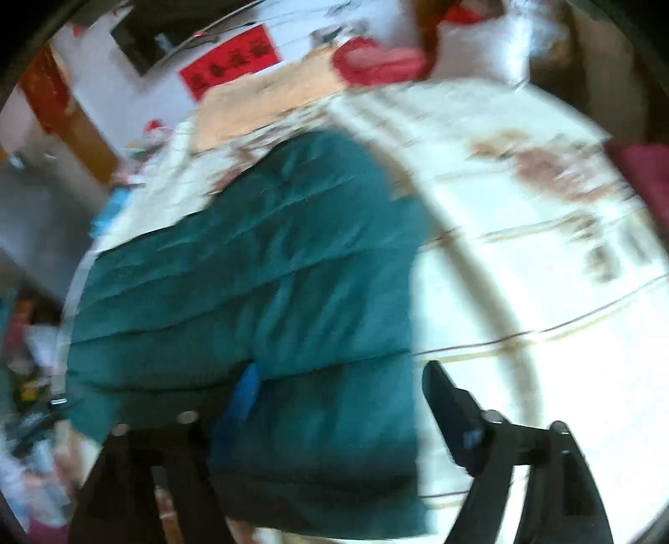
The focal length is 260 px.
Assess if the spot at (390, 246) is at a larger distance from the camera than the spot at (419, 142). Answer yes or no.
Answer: no
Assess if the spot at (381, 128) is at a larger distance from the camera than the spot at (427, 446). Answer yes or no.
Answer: yes
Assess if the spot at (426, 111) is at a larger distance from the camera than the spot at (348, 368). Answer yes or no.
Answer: yes
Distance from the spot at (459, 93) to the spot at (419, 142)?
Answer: 268 millimeters
